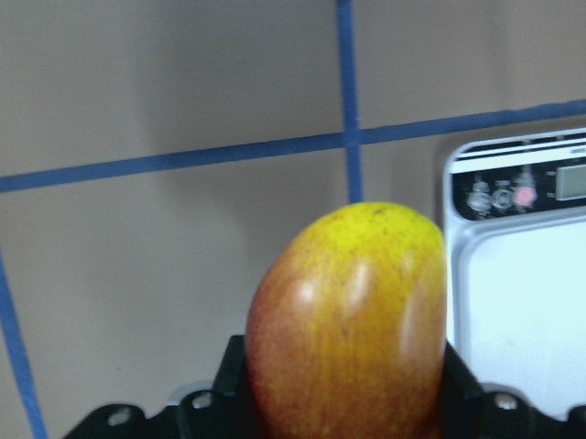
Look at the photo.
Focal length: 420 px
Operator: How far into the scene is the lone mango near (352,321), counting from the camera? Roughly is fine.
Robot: 12cm
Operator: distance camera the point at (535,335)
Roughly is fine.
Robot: 28cm
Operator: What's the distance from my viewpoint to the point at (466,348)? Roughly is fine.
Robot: 27cm
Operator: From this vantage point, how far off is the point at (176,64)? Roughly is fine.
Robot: 25cm
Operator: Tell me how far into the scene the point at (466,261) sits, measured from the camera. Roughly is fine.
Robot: 26cm
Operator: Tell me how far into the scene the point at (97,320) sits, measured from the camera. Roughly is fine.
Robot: 28cm
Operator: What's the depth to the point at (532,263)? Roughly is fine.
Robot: 27cm
